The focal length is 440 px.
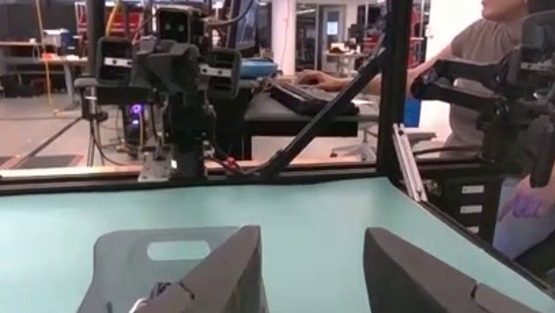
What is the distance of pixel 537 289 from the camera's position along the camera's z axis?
17.42 inches

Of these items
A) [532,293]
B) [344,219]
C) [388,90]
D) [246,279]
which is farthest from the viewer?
[388,90]

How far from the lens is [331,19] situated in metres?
4.518

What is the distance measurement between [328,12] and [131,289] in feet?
14.471

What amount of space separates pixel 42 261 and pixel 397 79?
2.011ft

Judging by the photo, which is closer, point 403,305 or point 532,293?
point 403,305

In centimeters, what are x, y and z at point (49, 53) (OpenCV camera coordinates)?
(-242.2, -109.0, 466.7)

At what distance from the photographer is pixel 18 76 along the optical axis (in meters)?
4.617

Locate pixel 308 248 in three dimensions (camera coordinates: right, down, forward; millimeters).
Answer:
(35, 107, 508)

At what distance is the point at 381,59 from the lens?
2.551 ft

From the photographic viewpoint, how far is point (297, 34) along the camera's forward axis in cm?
445.3

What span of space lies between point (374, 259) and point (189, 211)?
20.43 inches

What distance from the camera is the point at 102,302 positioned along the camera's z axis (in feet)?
1.310

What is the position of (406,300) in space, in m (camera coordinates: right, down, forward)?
(0.024, 0.026, 0.080)

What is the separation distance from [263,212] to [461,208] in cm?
51.8

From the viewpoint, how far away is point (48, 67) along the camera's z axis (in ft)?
15.346

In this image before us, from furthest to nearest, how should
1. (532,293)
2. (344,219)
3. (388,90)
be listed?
(388,90) > (344,219) > (532,293)

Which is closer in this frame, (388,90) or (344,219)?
(344,219)

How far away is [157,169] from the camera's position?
734mm

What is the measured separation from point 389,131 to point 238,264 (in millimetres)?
759

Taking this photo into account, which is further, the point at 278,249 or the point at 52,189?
the point at 52,189

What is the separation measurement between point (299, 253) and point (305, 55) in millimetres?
4177

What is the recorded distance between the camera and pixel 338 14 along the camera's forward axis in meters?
4.508
